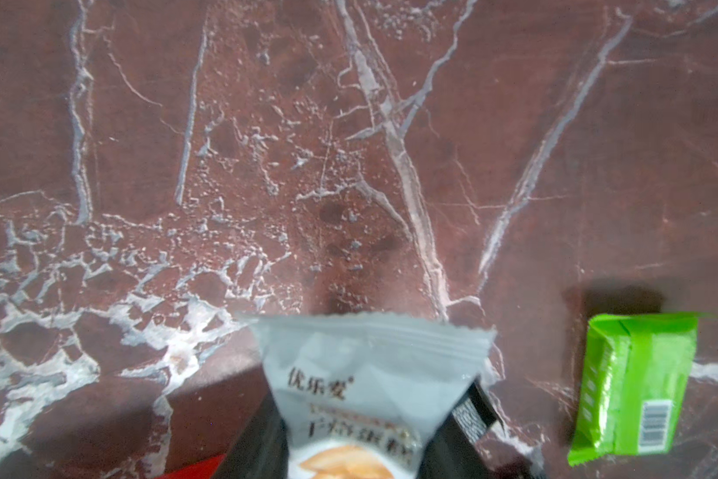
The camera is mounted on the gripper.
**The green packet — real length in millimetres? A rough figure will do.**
Around 70 millimetres long.

